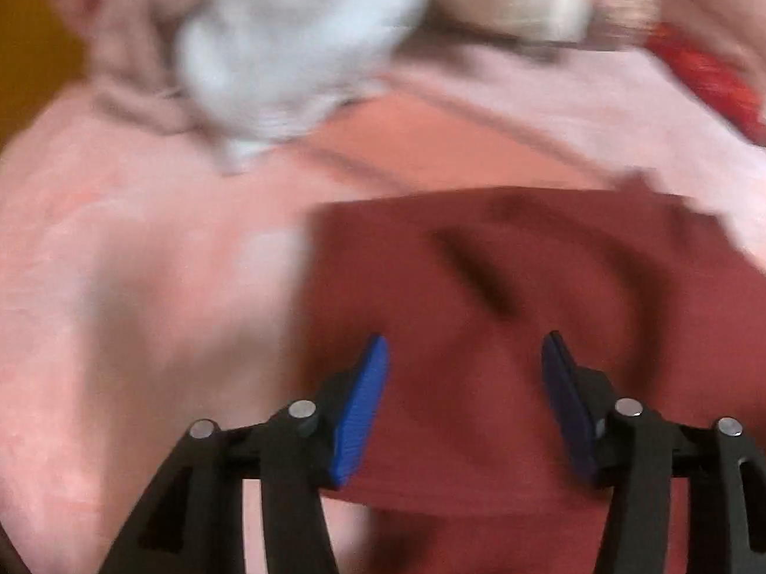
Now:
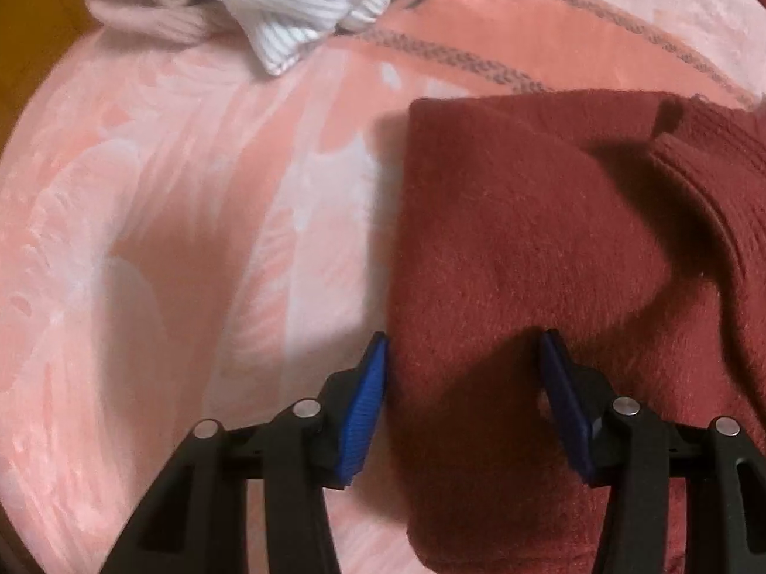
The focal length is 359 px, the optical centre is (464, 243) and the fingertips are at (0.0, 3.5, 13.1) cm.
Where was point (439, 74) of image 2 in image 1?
[351, 179]
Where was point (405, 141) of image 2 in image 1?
[323, 234]
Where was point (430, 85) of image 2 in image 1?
[345, 189]
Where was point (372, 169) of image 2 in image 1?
[299, 254]
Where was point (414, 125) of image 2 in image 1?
[330, 221]
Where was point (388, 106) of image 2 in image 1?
[314, 205]
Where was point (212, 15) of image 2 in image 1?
[192, 108]
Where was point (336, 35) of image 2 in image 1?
[284, 142]
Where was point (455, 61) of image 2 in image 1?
[361, 169]
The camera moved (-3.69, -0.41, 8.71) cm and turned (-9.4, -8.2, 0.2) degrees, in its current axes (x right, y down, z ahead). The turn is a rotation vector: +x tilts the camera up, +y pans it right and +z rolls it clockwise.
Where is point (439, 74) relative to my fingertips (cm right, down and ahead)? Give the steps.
In image 1: (351, 179)
Lens distortion: too large to triangulate
Estimated depth ≈ 16.4 cm
Right of the camera ≈ -1.3 cm
Down from the camera ≈ -8.4 cm
Offset = (right, down, depth) - fingertips = (-1.3, -8.4, 16.4) - (0.0, 3.5, 13.1) = (-1.3, -11.9, 3.3) cm
Between the fingers? no
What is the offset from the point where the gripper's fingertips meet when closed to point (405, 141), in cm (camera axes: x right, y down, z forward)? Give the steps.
In image 1: (323, 234)
Lens distortion: too large to triangulate
Estimated depth ≈ 15.1 cm
Right of the camera ≈ -2.6 cm
Down from the camera ≈ -4.5 cm
Offset = (right, down, depth) - fingertips = (-2.6, -4.5, 15.1) - (0.0, 3.5, 13.1) = (-2.6, -8.0, 2.0) cm
Between the fingers? no
